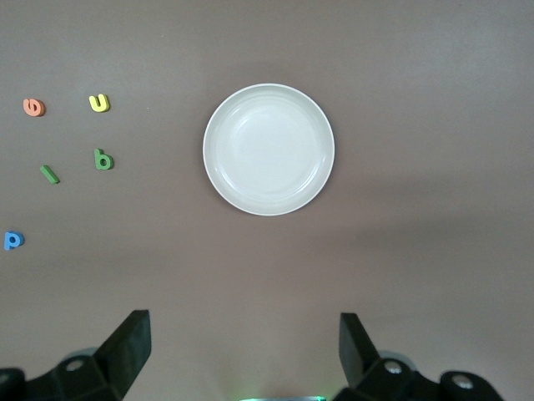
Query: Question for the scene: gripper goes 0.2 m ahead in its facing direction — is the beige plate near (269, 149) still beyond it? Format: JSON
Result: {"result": true}
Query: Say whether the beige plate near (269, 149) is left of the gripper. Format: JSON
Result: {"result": false}
